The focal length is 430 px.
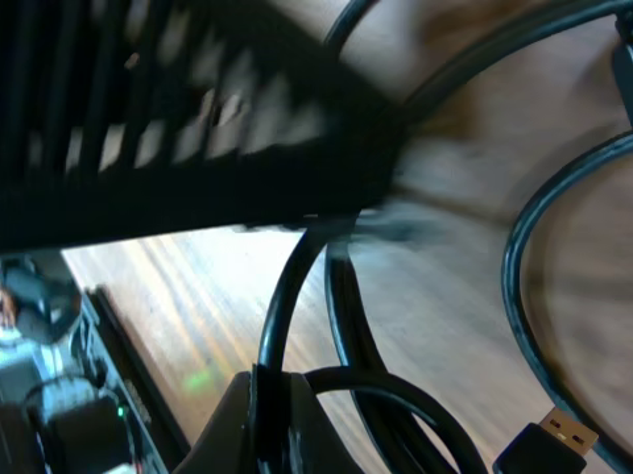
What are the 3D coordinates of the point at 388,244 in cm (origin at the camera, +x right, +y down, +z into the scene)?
(3.0, 0.3, 18.4)

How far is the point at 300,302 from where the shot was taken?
226 millimetres

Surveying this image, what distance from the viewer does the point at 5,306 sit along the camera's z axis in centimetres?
203.4

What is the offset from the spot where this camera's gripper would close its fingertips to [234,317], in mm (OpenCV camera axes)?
(-43, 18, 178)

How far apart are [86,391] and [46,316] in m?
2.13

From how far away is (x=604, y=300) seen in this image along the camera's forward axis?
13.6cm

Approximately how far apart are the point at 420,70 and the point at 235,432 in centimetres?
14.4

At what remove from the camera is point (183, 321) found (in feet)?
1.05

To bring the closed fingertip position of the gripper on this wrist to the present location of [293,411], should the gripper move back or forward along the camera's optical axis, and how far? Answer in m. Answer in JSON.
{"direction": "back", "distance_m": 0.022}

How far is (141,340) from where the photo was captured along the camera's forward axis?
0.38 metres

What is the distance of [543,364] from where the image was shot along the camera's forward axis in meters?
0.15

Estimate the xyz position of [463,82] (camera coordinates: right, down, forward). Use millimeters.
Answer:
(49, -52, 148)

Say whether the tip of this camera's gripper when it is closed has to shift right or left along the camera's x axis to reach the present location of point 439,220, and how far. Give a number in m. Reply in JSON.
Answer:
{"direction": "right", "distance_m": 0.056}

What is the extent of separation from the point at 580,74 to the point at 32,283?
8.094 feet

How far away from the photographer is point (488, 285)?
0.16 metres

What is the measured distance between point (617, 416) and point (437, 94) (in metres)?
0.12

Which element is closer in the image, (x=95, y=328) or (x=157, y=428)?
(x=157, y=428)

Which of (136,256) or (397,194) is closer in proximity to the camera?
(397,194)

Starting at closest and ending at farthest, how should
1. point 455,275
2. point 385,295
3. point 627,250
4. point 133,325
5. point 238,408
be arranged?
point 238,408, point 627,250, point 455,275, point 385,295, point 133,325

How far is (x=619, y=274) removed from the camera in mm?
132

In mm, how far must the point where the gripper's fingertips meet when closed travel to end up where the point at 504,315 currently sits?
97

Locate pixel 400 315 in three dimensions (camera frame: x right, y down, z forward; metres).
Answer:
(0.035, 0.033, 0.185)

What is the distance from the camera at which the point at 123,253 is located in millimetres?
383

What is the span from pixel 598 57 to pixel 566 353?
89 mm

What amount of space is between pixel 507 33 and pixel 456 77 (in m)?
0.02

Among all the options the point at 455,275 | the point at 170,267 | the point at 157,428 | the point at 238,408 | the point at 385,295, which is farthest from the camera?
the point at 157,428

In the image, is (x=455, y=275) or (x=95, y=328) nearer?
(x=455, y=275)
